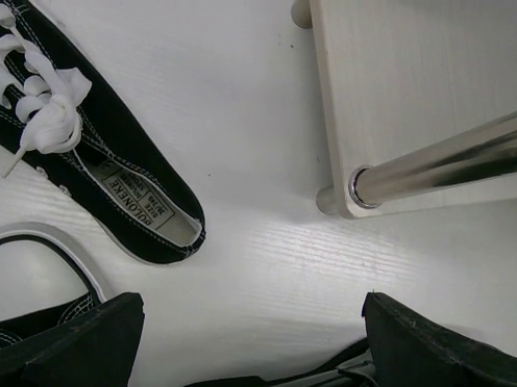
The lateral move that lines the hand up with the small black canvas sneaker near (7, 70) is 13.9cm left.
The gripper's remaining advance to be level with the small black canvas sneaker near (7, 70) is 14.1cm.
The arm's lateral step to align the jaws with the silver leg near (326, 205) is 5.4cm right.
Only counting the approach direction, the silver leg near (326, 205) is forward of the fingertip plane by 16.1cm.
